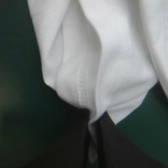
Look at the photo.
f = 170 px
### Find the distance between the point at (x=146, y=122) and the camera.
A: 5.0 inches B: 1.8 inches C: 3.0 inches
A

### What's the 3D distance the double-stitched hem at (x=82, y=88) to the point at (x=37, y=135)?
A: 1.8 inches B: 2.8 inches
A

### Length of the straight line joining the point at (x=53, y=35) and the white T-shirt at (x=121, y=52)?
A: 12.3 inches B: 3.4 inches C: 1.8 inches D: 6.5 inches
C

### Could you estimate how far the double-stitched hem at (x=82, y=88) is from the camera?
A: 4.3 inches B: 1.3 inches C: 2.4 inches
A

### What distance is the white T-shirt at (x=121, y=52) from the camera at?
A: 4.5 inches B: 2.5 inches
A

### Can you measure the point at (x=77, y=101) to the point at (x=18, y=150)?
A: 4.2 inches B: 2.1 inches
B

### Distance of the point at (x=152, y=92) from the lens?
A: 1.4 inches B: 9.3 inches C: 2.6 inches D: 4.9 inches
D

